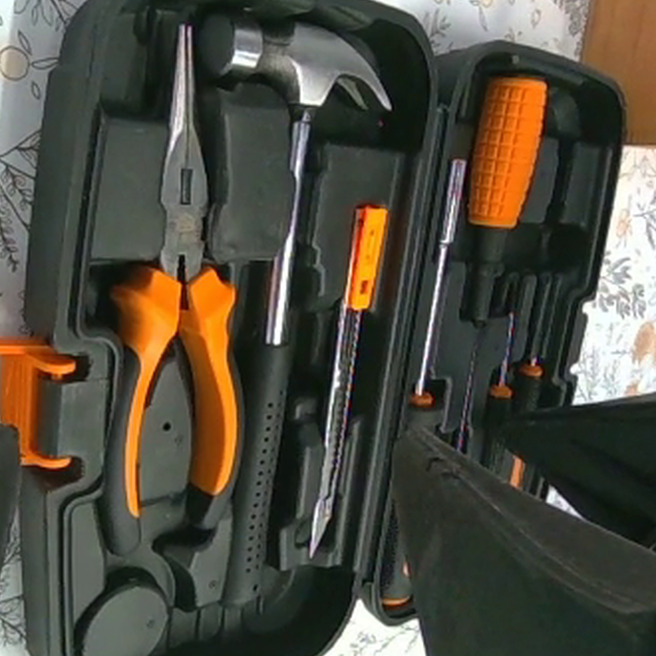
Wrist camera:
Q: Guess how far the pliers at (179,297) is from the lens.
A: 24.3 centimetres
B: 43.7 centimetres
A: A
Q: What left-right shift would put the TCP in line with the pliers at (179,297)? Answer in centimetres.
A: 0.9 centimetres left
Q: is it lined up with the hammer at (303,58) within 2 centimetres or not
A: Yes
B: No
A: B
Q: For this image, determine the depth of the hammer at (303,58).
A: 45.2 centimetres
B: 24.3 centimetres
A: B
